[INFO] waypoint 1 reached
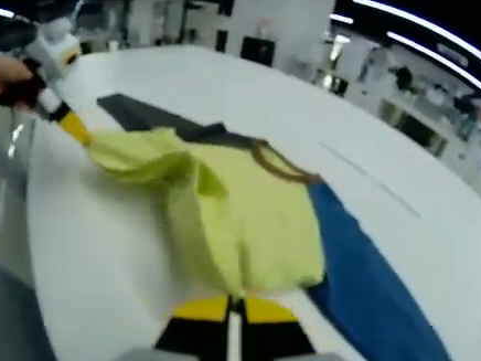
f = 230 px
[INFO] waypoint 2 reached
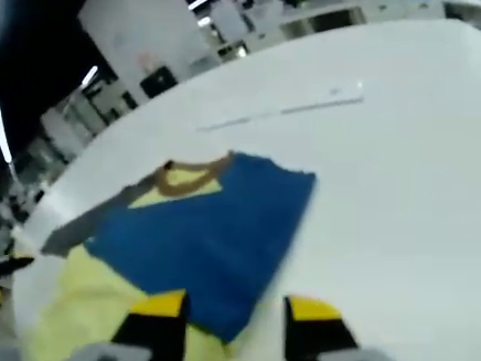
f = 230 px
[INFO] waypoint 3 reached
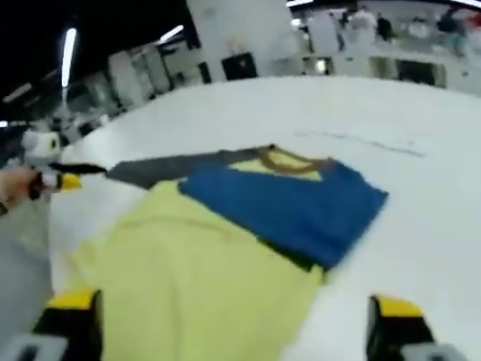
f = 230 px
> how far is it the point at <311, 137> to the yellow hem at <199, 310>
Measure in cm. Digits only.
39.1
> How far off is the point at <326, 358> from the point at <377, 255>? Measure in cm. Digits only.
11.8
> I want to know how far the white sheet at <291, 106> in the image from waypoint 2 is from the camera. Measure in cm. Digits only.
32.8
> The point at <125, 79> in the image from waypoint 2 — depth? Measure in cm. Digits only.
259.5
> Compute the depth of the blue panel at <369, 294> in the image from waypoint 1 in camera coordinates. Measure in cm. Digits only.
21.8
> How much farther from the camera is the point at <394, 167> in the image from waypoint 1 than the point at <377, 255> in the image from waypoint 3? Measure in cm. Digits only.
32.0
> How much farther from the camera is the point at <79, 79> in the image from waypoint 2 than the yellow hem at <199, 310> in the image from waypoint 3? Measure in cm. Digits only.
367.0
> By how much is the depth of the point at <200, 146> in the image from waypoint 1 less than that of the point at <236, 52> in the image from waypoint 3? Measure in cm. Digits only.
217.5
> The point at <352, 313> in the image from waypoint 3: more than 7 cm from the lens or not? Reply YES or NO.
YES
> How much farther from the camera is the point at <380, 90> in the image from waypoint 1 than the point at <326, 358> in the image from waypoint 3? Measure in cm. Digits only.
182.3
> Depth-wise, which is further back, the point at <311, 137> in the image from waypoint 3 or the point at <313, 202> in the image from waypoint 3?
point at <311, 137> in the image from waypoint 3
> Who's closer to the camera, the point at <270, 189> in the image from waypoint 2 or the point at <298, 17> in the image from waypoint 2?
point at <270, 189> in the image from waypoint 2
